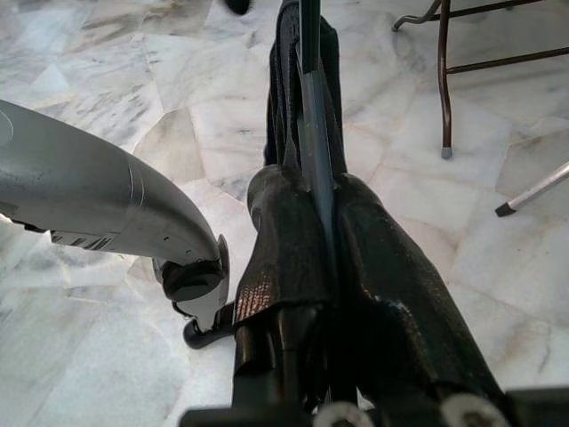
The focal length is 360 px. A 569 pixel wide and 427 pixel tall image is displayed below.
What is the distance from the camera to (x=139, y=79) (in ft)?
3.981

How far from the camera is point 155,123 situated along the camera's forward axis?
1.084 metres

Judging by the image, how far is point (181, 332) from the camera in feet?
2.605

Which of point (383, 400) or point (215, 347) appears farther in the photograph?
point (215, 347)

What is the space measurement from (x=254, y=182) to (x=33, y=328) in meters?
1.039

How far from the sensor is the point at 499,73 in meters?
0.961

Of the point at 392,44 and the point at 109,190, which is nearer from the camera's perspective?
the point at 109,190

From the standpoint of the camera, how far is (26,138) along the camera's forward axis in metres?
0.234

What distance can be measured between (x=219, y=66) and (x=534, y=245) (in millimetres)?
1031

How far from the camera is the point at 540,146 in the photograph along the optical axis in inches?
34.40

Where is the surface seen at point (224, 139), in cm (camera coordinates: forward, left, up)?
(100.6, 16.8, 19.5)

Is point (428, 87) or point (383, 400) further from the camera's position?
point (428, 87)

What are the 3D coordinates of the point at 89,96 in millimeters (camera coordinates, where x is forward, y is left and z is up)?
(1206, 662, 379)

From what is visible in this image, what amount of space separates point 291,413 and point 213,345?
2.534 ft

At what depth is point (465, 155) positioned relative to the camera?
88.6 centimetres

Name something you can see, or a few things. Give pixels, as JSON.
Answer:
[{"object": "black hanger", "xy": [318, 147]}]

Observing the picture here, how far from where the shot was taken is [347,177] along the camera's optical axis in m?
0.080
